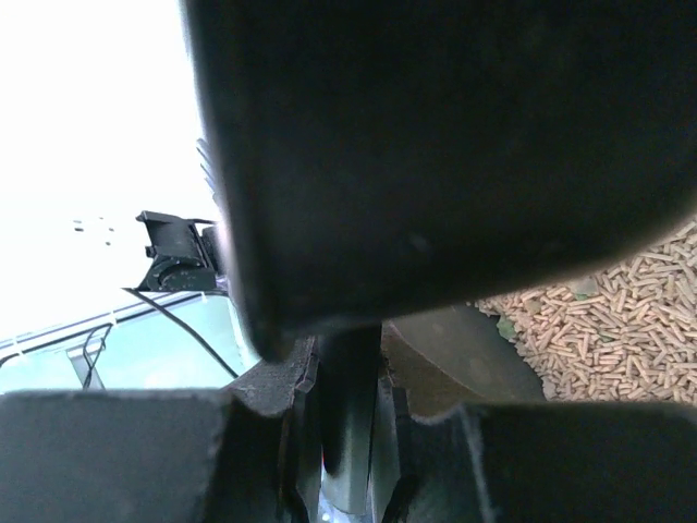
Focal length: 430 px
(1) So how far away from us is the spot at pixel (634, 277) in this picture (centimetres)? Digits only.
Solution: 13.5
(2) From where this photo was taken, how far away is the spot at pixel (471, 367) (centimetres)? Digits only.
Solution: 17.9
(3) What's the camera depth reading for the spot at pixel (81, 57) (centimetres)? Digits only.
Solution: 61.0
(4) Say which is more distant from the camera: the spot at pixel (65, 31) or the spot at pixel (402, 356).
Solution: spot at pixel (65, 31)
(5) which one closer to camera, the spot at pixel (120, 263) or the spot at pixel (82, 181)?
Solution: spot at pixel (120, 263)
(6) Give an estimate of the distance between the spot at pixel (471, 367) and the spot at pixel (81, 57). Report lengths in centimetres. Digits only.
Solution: 70.6
